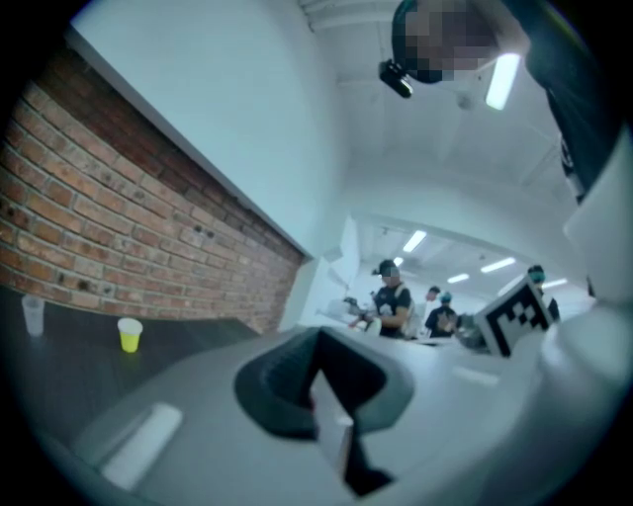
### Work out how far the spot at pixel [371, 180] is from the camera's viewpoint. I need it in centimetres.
178.7 centimetres

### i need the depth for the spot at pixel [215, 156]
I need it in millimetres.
426 millimetres

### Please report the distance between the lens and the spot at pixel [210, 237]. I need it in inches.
24.5 inches

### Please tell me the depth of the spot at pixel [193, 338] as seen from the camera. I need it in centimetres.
45.0 centimetres

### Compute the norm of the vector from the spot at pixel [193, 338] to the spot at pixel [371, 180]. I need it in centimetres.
221.9 centimetres

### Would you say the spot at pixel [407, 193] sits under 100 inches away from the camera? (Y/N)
Y

